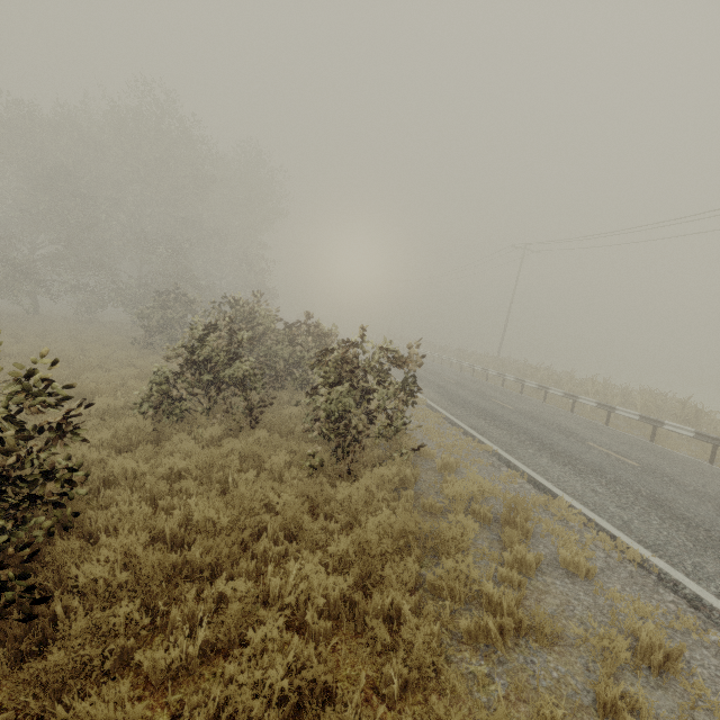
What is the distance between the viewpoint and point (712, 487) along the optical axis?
28.7 feet

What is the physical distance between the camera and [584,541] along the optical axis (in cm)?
604

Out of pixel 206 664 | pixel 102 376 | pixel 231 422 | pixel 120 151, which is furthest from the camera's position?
pixel 120 151

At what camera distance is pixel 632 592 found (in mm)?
4922

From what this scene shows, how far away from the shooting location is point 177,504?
5559 millimetres

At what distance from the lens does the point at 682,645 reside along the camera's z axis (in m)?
3.64

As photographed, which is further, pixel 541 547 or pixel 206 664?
pixel 541 547

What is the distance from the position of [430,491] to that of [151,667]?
5221mm

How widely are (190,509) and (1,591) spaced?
82.1 inches

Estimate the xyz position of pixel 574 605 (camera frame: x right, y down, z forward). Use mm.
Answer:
(2691, 3086, 4520)

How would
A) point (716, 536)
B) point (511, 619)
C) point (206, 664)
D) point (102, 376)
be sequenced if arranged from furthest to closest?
point (102, 376)
point (716, 536)
point (511, 619)
point (206, 664)

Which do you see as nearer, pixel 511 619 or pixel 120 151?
pixel 511 619

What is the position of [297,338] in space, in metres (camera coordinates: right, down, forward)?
(-2.15, -0.76, 12.39)

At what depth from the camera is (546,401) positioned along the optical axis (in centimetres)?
2050

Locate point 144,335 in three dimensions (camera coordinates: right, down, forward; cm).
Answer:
(-1047, -118, 1750)

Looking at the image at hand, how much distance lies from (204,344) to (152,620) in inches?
218

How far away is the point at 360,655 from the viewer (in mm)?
3580

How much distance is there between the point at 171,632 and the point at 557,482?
25.4ft

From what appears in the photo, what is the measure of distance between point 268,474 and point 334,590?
127 inches

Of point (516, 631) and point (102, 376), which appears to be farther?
point (102, 376)

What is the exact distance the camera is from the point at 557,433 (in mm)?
12078

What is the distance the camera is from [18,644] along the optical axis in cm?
322
